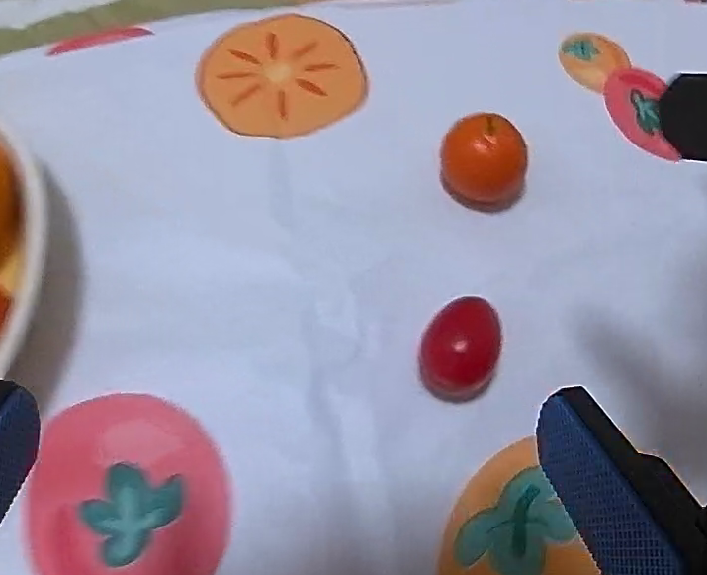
Please tell me the depth of pixel (608, 405) as seen from the camera. Answer in a sentence.
The range from the camera to pixel (608, 405) is 215 mm.

distance camera pixel (467, 515)
Answer in a sentence.
The image puts pixel (467, 515) at a depth of 196 mm.

how far away is pixel (170, 416) from the camera in this shot
Answer in a sentence.
The estimated depth of pixel (170, 416) from the camera is 205 mm.

Which is at less depth: pixel (651, 96) or pixel (678, 431)? Answer in a sentence.
Of pixel (651, 96) and pixel (678, 431), the lower depth value goes to pixel (678, 431).

